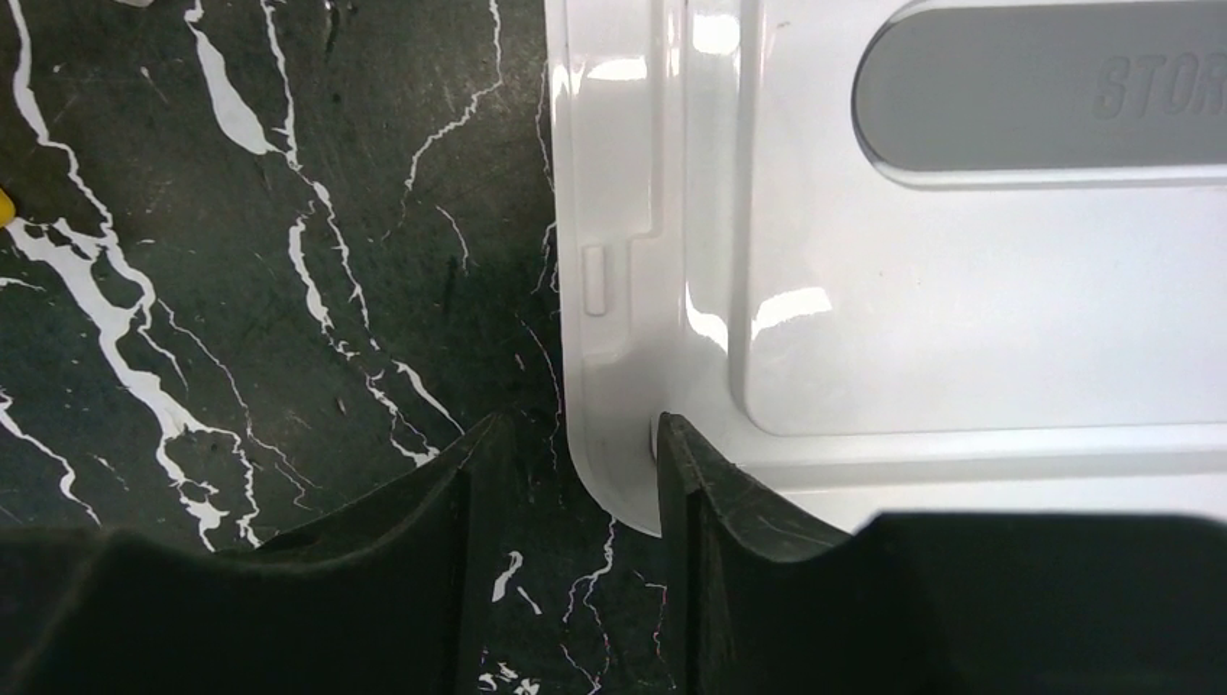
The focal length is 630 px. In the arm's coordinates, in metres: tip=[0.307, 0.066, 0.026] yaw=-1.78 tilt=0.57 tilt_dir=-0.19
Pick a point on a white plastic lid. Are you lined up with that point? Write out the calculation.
White plastic lid: at (931, 333)
Spot straight below the gripper: (582, 419)
Error right in the image ~ 0.081 m
Error up in the image ~ 0.022 m
Image right, in the arm's axes = (cos(yaw), sin(yaw)) = (cos(-1.78), sin(-1.78)) = (-0.208, -0.978)
Image up, in the arm's axes = (-sin(yaw), cos(yaw)) = (0.978, -0.208)
Move = error right * image right + error up * image up = 0.081 * (-0.208, -0.978) + 0.022 * (0.978, -0.208) = (0.005, -0.084) m
Target = tip + move = (0.307, 0.066) + (0.005, -0.084) = (0.312, -0.018) m
Distance to move = sqrt(0.005**2 + (-0.084)**2) = 0.084 m
Lined up (within 0.02 m)? 0.084 >= 0.02, so no
